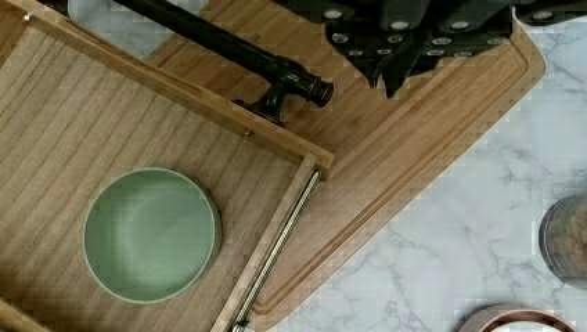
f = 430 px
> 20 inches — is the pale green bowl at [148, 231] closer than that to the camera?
Yes.
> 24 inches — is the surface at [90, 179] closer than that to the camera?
Yes.
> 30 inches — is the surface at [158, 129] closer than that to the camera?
Yes.
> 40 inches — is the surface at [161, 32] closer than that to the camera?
Yes.
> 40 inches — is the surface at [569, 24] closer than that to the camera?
Yes.
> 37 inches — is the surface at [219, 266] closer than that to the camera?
Yes.
